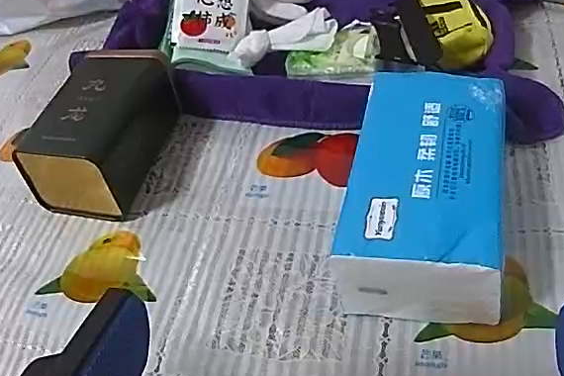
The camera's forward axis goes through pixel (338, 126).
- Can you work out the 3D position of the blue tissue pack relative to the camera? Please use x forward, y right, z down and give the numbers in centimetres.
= (30.0, 3.3, 5.1)
